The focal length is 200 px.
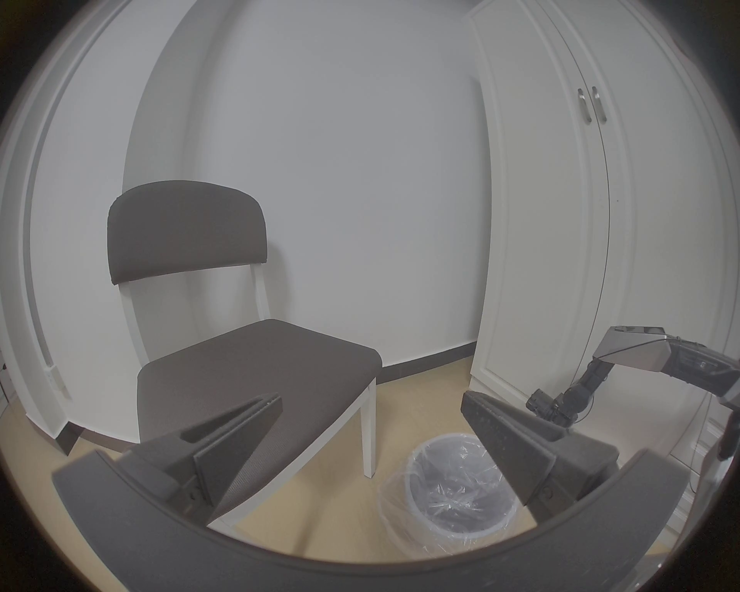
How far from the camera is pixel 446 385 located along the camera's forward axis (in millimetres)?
868

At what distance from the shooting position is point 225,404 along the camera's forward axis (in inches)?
8.34

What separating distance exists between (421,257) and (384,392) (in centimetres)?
61.3

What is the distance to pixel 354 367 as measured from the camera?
0.322 metres

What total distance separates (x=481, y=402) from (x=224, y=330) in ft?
2.535

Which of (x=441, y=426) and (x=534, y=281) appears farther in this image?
(x=441, y=426)

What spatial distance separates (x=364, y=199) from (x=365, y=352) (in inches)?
21.35

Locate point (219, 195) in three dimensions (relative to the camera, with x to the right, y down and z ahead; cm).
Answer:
(-36.3, -24.5, 37.7)

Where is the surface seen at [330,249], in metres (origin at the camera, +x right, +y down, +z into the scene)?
(-0.138, -0.167, 0.677)

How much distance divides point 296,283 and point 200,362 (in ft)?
1.358

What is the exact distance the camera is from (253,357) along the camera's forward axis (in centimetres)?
33.3

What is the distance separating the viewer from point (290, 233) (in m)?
0.617

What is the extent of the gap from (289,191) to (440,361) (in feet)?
3.375

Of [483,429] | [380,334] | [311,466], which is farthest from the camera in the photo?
[380,334]

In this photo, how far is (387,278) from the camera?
2.547 feet

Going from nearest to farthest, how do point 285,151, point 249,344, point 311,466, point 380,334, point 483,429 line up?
point 483,429 → point 249,344 → point 311,466 → point 285,151 → point 380,334

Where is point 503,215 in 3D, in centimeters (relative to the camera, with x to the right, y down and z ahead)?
(45.9, -28.2, 57.9)

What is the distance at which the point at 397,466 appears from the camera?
500 mm

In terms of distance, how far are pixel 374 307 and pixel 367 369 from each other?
47.7cm

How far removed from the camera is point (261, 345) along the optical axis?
1.231ft

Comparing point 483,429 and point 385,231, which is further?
point 385,231

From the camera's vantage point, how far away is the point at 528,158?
43.9 centimetres

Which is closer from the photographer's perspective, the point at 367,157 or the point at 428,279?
the point at 367,157
